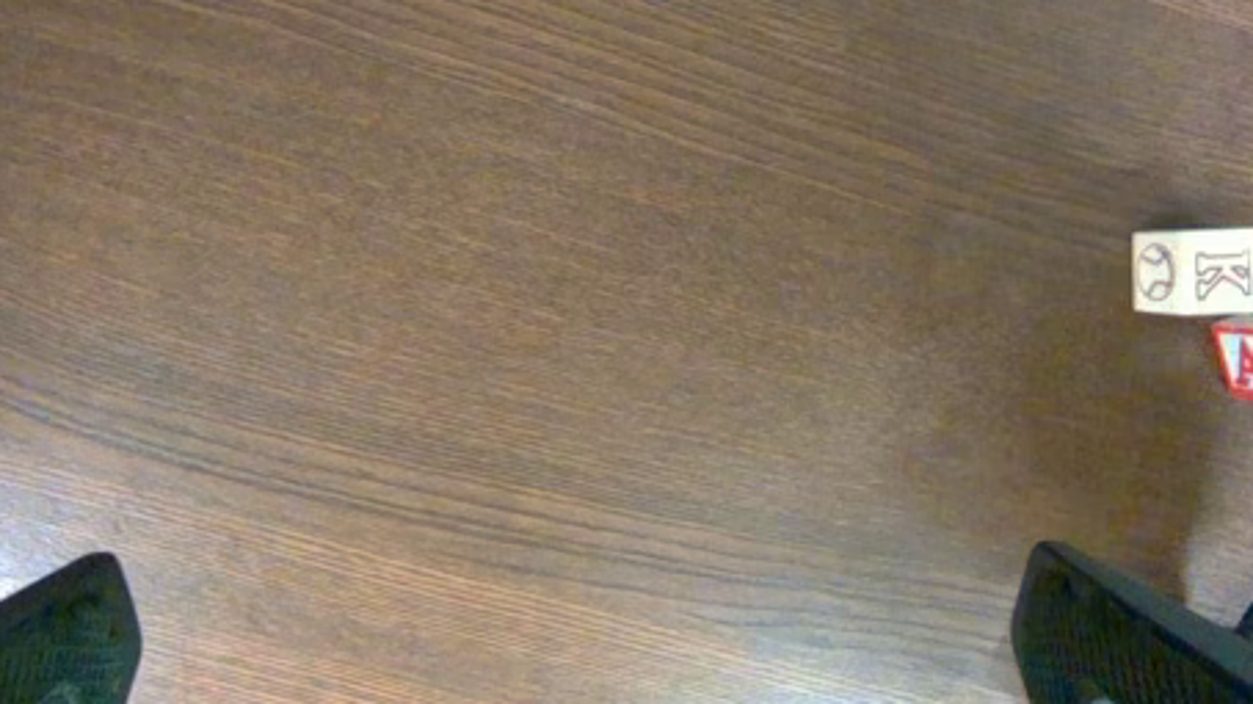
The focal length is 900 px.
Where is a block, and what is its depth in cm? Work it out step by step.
Pixel: (1196, 266)
Opposite edges: (1197, 230), (1197, 313)
Apparent size = 313 - 230 = 83 px
Real size ≈ 2.9 cm
Depth = focal length · real size / apparent size = 900 · 2.9 / 83 = 31.4 cm
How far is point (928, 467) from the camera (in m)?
0.34
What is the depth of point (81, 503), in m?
0.32
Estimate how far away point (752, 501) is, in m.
0.34
